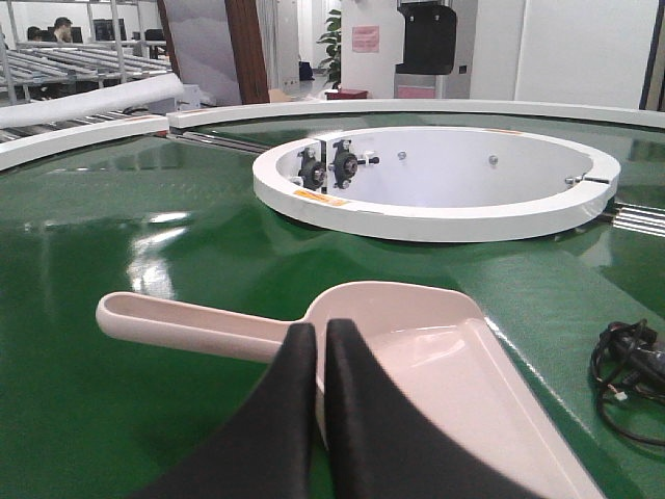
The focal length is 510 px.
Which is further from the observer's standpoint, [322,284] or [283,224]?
[283,224]

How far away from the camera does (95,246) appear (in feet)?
2.10

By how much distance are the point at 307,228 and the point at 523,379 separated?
364 mm

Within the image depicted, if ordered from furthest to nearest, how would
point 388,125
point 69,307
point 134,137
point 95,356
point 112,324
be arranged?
1. point 388,125
2. point 134,137
3. point 69,307
4. point 95,356
5. point 112,324

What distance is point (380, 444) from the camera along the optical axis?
0.243 ft

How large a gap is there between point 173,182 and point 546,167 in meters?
0.71

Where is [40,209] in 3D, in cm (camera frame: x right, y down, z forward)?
(-41.9, -2.6, 77.6)

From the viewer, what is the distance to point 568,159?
36.98 inches

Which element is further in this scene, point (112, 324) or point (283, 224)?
point (283, 224)

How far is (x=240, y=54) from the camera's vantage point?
195.4 cm

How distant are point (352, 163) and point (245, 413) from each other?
103.6 cm

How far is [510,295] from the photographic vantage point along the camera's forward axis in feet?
1.66

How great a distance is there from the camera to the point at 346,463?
0.245 feet

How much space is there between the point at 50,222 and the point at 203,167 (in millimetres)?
345

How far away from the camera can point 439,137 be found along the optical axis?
1156 mm

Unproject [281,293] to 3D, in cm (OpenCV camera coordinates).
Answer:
(-3.8, 6.8, 51.8)

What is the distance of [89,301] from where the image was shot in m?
0.51

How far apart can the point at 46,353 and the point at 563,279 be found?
0.50 meters

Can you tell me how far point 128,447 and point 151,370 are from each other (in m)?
0.08

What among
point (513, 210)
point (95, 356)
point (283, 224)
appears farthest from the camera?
point (283, 224)

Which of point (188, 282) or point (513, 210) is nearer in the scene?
point (188, 282)

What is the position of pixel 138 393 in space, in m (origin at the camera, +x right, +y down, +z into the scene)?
(-0.132, 0.123, 0.379)

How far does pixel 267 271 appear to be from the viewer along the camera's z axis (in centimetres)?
56.6
